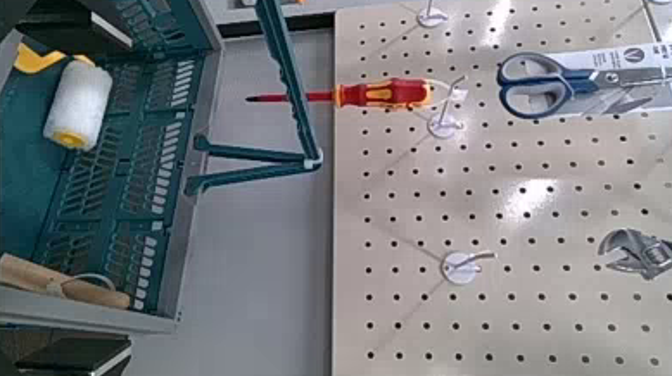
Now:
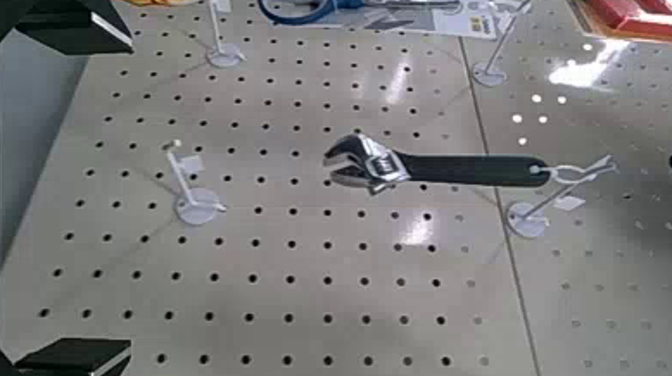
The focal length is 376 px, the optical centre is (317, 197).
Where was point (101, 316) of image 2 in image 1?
[410, 357]
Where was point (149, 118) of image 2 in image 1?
[398, 192]
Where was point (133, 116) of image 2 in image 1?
[385, 192]
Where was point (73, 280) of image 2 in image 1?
[382, 330]
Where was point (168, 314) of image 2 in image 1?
[458, 356]
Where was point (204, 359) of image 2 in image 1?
out of view
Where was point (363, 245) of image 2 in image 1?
[604, 296]
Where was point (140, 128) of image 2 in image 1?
[394, 202]
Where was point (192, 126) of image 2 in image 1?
[435, 198]
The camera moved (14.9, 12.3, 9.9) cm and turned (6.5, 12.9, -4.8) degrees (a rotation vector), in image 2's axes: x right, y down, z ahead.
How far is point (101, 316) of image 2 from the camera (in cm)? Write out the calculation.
Match in image 1: (410, 357)
Lens distortion: small
With the camera's turn undone = (410, 357) rotated by (-6.5, -12.9, 4.8) degrees = (310, 409)
Disparity in x = 310 − 101 = 209 px
Pixels from centre = 310 − 317 = -7 px
Depth = (focal length × move right − pixels from centre × move ahead) / disparity = (376 × 14.9 − (-7) × 9.9) / 209 = (5602.4 − (-69.3)) / 209 = 5671.7 / 209 = 27.1 cm
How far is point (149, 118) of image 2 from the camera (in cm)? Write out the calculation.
Match in image 1: (398, 192)
Lens distortion: small
With the camera's turn undone = (398, 192) rotated by (-6.5, -12.9, 4.8) degrees = (311, 238)
Disparity in x = 311 − 149 = 162 px
Pixels from centre = 311 − 317 = -6 px
Depth = (focal length × move right − pixels from centre × move ahead) / disparity = (376 × 14.9 − (-6) × 9.9) / 162 = (5602.4 − (-59.4)) / 162 = 5661.8 / 162 = 34.9 cm
